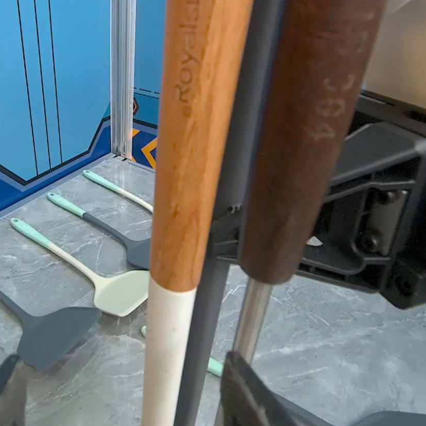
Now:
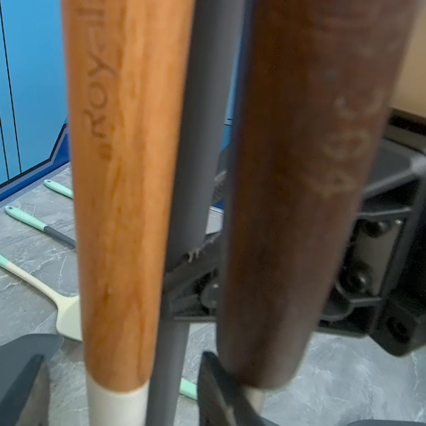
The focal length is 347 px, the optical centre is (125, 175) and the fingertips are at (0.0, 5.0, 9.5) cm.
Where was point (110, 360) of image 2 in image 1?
[172, 264]
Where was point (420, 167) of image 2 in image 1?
[422, 147]
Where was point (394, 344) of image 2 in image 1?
[400, 298]
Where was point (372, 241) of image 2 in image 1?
[382, 208]
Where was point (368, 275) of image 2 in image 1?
[379, 238]
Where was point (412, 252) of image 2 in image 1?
[417, 220]
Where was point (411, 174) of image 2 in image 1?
[414, 152]
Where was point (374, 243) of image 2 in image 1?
[384, 210]
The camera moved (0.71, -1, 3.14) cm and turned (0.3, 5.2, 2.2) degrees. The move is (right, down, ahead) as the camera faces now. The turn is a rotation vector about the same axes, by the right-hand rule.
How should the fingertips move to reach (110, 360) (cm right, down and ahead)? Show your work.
Match in image 1: (172, 264)
Lens distortion: small
Corrected for the turn = (172, 264) rotated by (-0.3, -5.2, -2.2) degrees = (144, 264)
Shift in y = 264 - 360 = -96 px
Pixels from centre = 264 - 175 = 89 px
Depth = (focal length × move down - pixels from centre × move ahead) / shift = (347 × (-1) - 89 × 3.14) / (-96) = (-347 - 279.46) / (-96) = -626.46 / (-96) = 6.5 cm
Right of the camera ≈ -0.3 cm
Down from the camera ≈ 3.3 cm
Offset = (right, down, depth) - fingertips = (-0.3, 3.3, 6.5) - (0.0, 5.0, 9.5) = (-0.3, -1.7, -3.0) cm
Between the fingers? no
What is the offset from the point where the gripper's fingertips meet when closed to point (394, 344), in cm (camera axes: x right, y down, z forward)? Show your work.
Match in image 1: (400, 298)
Lens distortion: small
Corrected for the turn = (400, 298) rotated by (-0.3, -5.2, -2.2) degrees = (357, 283)
Shift in y = 283 - 344 = -61 px
Pixels from centre = 283 - 175 = 108 px
Depth = (focal length × move down - pixels from centre × move ahead) / shift = (347 × (-1) - 108 × 3.14) / (-61) = (-347 - 339.12) / (-61) = -686.12 / (-61) = 11.2 cm
Right of the camera ≈ 8.7 cm
Down from the camera ≈ 5.1 cm
Offset = (right, down, depth) - fingertips = (8.7, 5.1, 11.2) - (0.0, 5.0, 9.5) = (8.7, 0.1, 1.7) cm
Between the fingers? no
